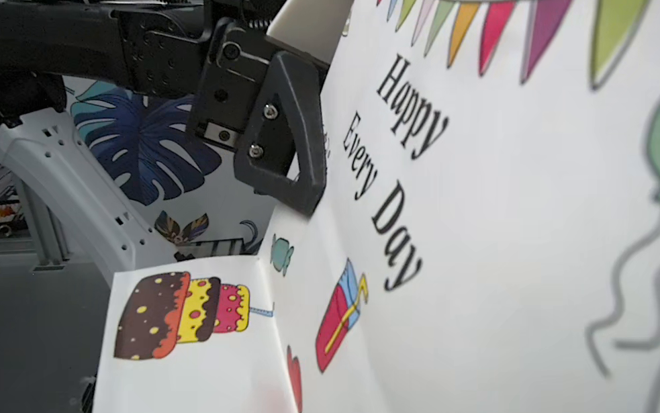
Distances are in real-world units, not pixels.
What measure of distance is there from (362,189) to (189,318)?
0.383 ft

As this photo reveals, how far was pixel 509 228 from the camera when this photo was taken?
80 millimetres

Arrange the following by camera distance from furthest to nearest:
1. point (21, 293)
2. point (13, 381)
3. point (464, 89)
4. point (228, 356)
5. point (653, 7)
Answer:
point (21, 293)
point (13, 381)
point (228, 356)
point (464, 89)
point (653, 7)

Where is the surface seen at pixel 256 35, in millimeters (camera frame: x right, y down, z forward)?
(-34, -75, 219)

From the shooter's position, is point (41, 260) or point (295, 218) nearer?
point (295, 218)

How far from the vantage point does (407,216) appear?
4.64 inches

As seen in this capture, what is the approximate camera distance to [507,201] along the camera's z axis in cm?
8.2

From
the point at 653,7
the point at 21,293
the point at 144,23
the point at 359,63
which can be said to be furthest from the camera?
the point at 21,293

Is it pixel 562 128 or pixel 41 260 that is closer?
pixel 562 128

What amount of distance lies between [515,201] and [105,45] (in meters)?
0.374

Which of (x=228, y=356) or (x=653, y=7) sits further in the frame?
(x=228, y=356)

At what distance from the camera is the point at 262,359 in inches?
7.81

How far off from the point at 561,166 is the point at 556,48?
2.0cm

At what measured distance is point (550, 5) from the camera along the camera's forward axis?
0.253ft

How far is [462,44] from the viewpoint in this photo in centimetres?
10.5

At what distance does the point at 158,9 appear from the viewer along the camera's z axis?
1.115 ft

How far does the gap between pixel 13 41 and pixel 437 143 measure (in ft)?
1.400

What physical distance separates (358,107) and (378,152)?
0.096 feet

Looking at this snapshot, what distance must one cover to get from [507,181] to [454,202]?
0.059 feet

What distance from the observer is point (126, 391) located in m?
0.192

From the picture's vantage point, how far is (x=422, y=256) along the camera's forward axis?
4.32 inches

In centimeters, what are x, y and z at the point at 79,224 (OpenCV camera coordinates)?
(-24.0, 1.7, 46.3)

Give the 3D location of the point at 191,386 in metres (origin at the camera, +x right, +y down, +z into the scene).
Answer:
(-0.056, 0.069, 0.191)
